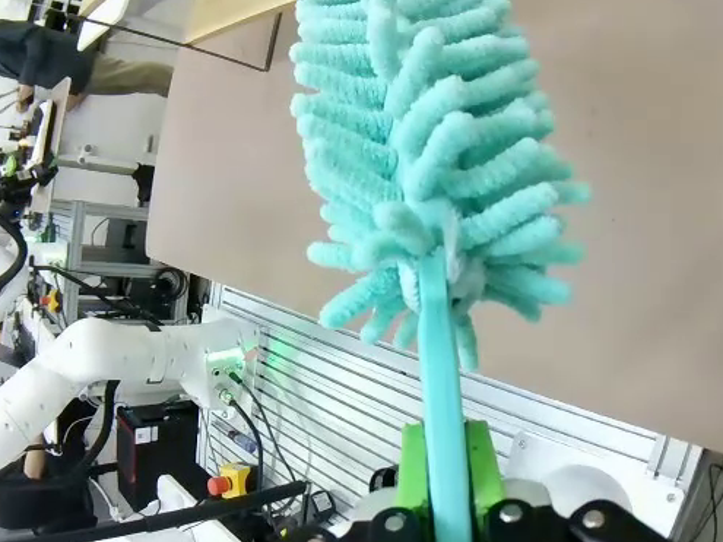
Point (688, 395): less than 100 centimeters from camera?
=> Yes.
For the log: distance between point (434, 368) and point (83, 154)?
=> My estimate is 228.5 centimeters.
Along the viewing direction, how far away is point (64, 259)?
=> Approximately 209.2 centimeters.
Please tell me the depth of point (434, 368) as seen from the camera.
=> 12.8 centimeters or so.
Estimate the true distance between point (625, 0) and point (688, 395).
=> Looks like 38.6 centimeters.
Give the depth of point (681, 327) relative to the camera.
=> Looks like 40.9 centimeters.
